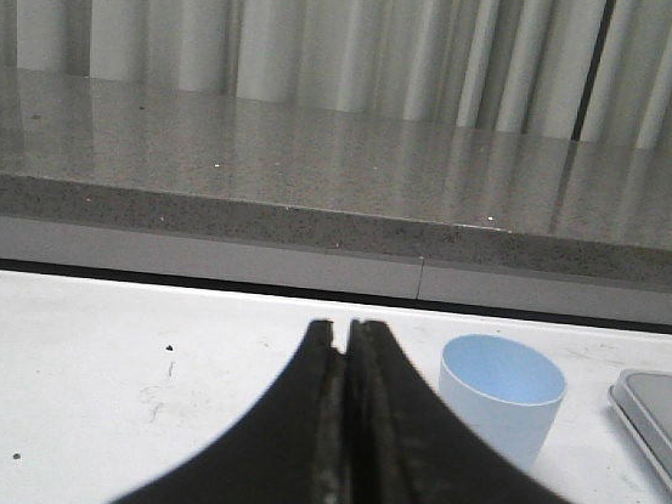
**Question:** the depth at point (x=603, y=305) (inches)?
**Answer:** around 24.4 in

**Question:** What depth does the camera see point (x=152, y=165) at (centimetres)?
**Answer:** around 64.3 cm

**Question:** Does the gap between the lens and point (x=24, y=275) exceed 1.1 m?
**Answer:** no

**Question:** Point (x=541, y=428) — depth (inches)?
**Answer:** around 13.7 in

